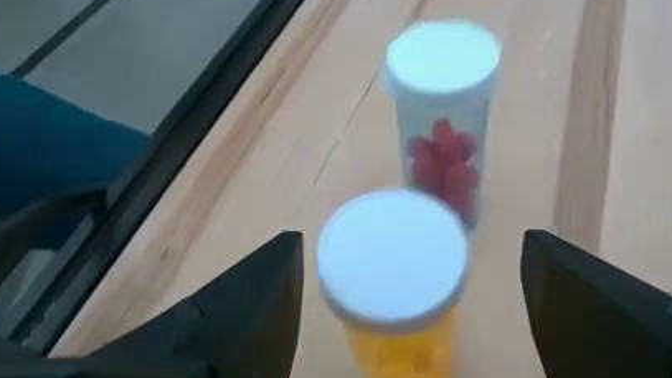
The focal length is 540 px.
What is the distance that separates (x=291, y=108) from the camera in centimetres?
20.8

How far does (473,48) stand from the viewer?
0.394ft

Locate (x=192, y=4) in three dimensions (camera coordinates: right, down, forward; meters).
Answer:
(-0.496, -0.640, 1.823)

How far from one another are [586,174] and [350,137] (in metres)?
0.080

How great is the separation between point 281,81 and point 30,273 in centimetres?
11.2

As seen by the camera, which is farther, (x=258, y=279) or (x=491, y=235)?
(x=491, y=235)

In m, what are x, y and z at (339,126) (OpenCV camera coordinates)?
(0.001, -0.023, 0.198)

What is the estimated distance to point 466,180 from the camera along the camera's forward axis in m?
0.142

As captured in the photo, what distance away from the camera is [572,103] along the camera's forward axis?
18.9cm

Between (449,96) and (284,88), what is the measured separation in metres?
0.113

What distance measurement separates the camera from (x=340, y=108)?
0.204 m

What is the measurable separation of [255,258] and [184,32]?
5.802ft

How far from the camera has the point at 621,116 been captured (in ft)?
0.596

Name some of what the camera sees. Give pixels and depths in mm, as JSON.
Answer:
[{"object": "red-pill bottle", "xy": [443, 119], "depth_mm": 120}, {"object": "yellow-pill bottle", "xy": [392, 302], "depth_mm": 85}]

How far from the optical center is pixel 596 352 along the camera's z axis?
0.074 metres

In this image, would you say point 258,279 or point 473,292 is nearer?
point 258,279

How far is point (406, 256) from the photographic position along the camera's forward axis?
90mm
